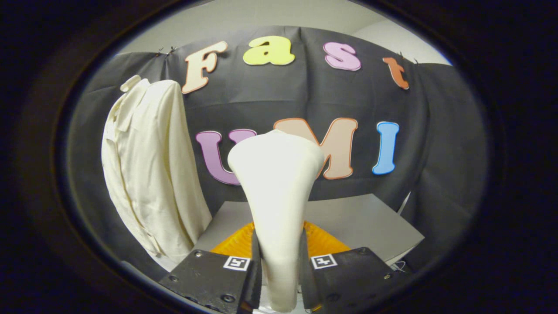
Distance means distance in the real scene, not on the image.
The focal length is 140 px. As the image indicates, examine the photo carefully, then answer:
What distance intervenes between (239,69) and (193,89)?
242 millimetres

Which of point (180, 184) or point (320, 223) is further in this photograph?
point (320, 223)

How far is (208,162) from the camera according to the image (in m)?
0.574

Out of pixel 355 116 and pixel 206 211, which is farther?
pixel 355 116

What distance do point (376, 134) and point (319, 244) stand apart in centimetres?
61.1

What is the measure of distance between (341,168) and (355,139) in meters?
0.153

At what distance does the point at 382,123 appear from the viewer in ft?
1.620

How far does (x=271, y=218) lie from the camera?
9.8 centimetres

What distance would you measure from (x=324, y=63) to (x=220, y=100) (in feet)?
1.582

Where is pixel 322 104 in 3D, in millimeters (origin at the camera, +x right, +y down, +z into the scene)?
(153, -254, 494)

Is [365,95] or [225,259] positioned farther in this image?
[365,95]

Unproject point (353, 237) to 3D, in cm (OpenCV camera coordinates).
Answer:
(17.3, 21.4, 26.1)

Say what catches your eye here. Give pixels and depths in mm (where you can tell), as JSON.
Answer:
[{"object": "grey table", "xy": [375, 218], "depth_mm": 320}, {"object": "cream-coloured woven button-up shirt", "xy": [148, 170]}, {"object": "cream-white plastic garment steamer", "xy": [277, 187]}]

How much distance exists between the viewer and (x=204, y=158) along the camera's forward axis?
56.9cm

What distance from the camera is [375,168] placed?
55.4cm

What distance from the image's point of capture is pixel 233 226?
333 millimetres

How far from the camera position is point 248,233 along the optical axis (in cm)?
10.7

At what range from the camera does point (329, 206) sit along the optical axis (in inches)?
16.64
